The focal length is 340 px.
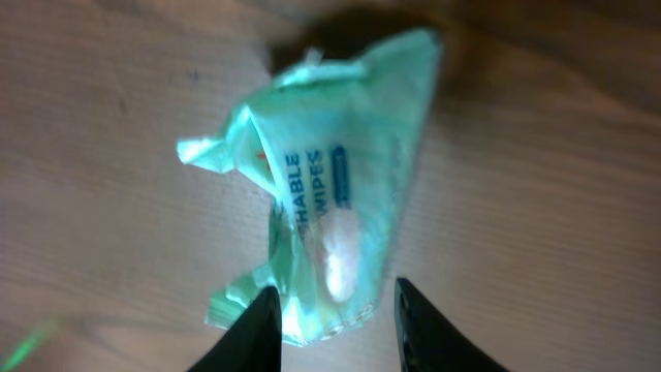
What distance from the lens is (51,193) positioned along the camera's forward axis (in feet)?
0.59

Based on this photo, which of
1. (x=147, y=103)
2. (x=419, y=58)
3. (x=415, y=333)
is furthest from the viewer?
(x=147, y=103)

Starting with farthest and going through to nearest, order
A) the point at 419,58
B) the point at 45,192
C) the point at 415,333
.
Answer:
the point at 45,192 > the point at 419,58 > the point at 415,333

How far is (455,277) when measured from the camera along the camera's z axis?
0.524 feet

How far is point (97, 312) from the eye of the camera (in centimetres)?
23.4

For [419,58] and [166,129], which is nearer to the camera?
[419,58]

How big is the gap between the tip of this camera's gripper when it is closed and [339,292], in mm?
20

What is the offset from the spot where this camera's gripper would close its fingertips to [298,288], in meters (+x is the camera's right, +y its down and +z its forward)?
(-0.009, -0.001, 0.015)

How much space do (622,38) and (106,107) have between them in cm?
19.2

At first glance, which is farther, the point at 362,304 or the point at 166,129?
the point at 166,129

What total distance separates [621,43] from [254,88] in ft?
0.40

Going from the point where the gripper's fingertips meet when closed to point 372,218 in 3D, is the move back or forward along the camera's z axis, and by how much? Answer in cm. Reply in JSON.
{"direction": "forward", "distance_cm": 1.8}

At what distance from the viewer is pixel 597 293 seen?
0.493 feet

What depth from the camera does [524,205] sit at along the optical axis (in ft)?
0.44

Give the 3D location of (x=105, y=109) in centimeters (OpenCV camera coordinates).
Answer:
(-9.8, -3.3, 14.7)

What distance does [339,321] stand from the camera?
0.12 meters

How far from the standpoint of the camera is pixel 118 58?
133 mm

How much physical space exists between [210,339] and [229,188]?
12.9 centimetres

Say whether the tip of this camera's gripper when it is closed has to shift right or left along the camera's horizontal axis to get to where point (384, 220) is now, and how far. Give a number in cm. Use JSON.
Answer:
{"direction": "right", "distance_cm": 2.0}

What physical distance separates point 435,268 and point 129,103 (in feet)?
0.51

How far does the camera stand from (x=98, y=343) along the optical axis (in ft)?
0.85

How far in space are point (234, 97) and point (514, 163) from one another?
4.39 inches

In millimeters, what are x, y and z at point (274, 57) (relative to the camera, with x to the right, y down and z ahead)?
(-19, -46, 122)

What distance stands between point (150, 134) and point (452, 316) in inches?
6.80

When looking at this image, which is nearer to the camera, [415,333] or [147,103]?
[415,333]

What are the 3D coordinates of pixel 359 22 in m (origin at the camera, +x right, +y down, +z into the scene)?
(0.011, -0.054, 0.112)

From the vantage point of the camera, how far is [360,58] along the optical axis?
110 millimetres
